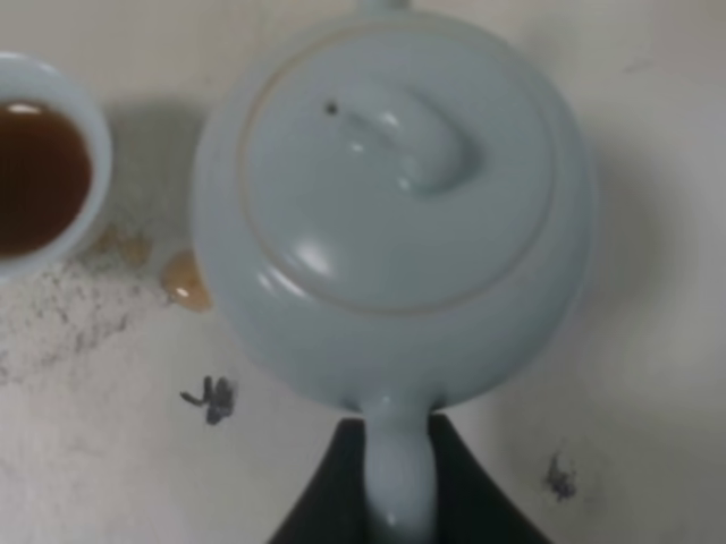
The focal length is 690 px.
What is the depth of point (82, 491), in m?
0.19
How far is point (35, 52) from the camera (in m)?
0.22
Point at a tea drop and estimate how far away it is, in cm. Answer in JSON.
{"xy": [185, 281], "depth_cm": 20.2}
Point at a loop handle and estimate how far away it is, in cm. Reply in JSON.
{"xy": [401, 477], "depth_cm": 9.2}
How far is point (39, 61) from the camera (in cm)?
16.7
